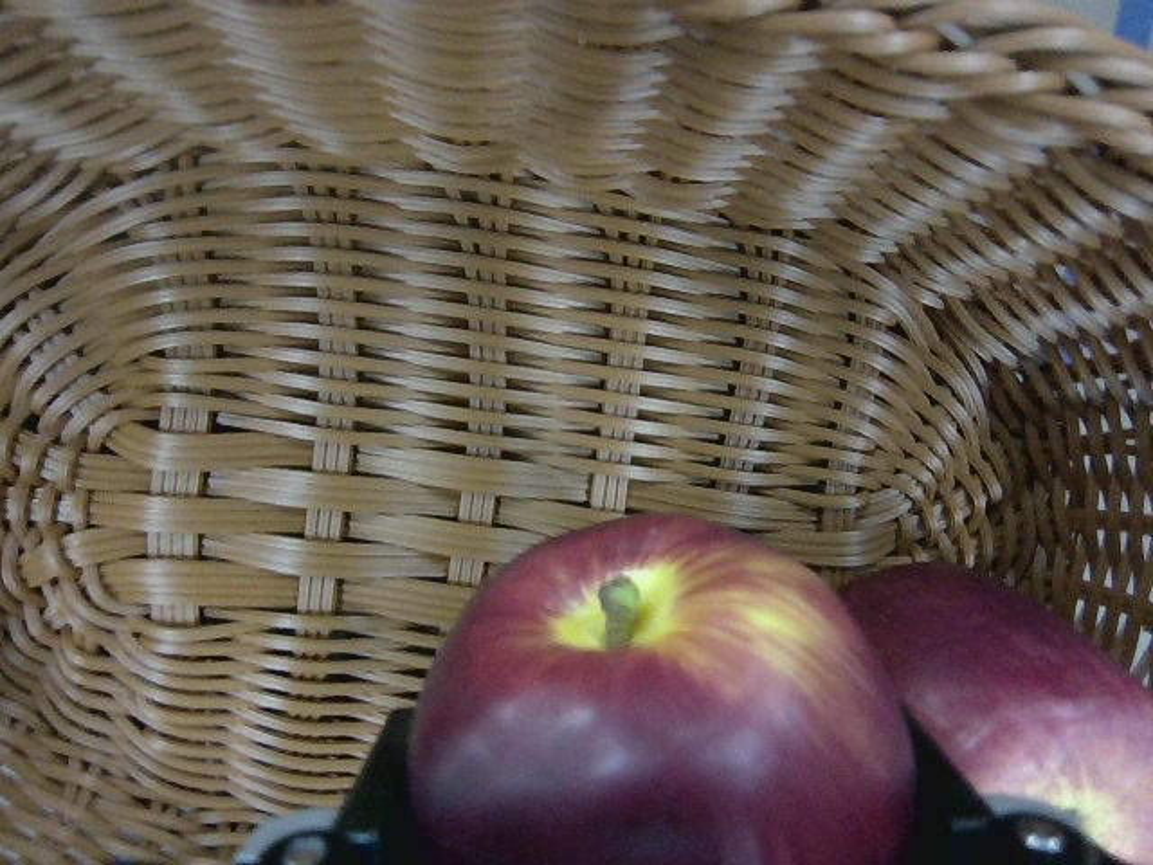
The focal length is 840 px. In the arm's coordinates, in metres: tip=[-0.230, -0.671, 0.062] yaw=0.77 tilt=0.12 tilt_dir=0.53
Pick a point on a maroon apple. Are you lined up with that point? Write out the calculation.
Maroon apple: pixel (654, 694)
Where the gripper would land: (601, 629)
Error right in the picture ~ -0.006 m (measured parallel to the ground, though from here the point appears right of the landing spot)
Error up in the picture ~ 0.030 m (measured parallel to the ground, though from here the point appears below the landing spot)
Picture right, in the arm's axes = (cos(yaw), sin(yaw)) = (cos(0.77), sin(0.77)) = (0.718, 0.696)
Picture up, in the arm's axes = (-sin(yaw), cos(yaw)) = (-0.696, 0.718)
Move = error right * picture right + error up * picture up = -0.006 * (0.718, 0.696) + 0.030 * (-0.696, 0.718) = (-0.025, 0.017) m
New position = tip + move = (-0.230, -0.671) + (-0.025, 0.017) = (-0.255, -0.654) m
Length of the move = sqrt((-0.025)**2 + 0.017**2) = 0.030 m
Lined up (within 0.02 m)? 0.030 >= 0.02, so no
